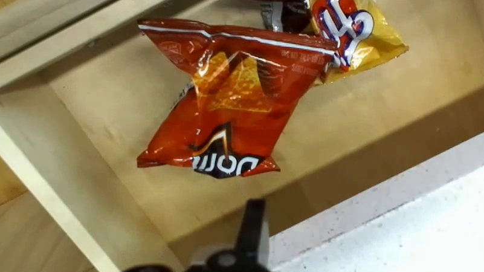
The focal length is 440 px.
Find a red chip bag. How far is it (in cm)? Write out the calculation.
Location: (255, 67)
Edge pixels: (220, 177), (238, 27)
Size in the image = sqrt((238 - 220)^2 + (177 - 27)^2) = 151 px
Real size ≈ 11.0 cm
Depth = focal length * real size / size in the image = 440 * 11.0 / 151 = 32.1 cm
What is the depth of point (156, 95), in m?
0.373
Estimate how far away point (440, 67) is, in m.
0.390
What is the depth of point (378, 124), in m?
0.405
